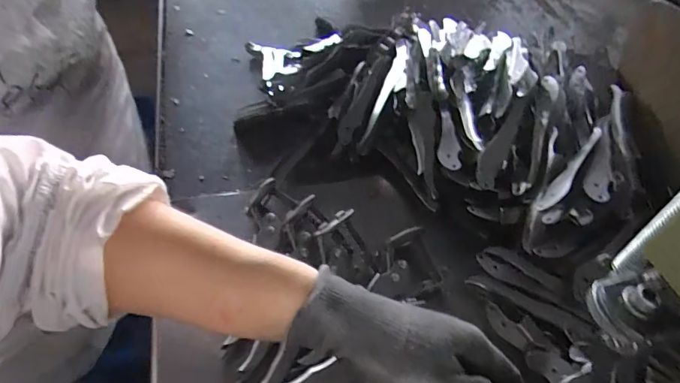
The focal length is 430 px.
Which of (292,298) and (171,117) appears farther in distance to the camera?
(171,117)

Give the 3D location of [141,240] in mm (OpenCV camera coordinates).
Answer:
(-114, 28, 245)

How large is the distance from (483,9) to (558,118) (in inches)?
17.70

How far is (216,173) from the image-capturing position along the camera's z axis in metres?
0.50

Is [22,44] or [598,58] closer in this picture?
[598,58]

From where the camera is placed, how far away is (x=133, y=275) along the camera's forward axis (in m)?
0.25

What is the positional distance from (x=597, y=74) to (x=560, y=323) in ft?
0.90

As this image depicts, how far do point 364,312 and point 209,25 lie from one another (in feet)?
2.13

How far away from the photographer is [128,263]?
247 mm

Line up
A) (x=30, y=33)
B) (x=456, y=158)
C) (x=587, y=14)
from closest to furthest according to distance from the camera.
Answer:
(x=456, y=158) → (x=30, y=33) → (x=587, y=14)

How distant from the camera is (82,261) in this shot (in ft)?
0.77

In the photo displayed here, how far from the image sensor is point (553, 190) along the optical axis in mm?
397

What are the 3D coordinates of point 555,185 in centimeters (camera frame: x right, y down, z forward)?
(20.4, -0.6, 40.3)

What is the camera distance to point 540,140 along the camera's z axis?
0.43 m

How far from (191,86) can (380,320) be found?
495mm

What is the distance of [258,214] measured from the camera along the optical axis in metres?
0.43

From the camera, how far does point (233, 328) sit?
26.3cm

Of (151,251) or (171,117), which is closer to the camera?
(151,251)

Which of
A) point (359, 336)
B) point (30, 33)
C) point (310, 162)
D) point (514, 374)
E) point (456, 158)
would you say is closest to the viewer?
point (359, 336)

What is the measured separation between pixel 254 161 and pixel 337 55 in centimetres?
19.0

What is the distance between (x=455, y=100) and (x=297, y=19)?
1.358ft

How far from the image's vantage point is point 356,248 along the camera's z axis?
1.385 ft

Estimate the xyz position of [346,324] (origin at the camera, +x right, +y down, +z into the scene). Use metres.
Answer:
(0.004, 0.075, 0.239)
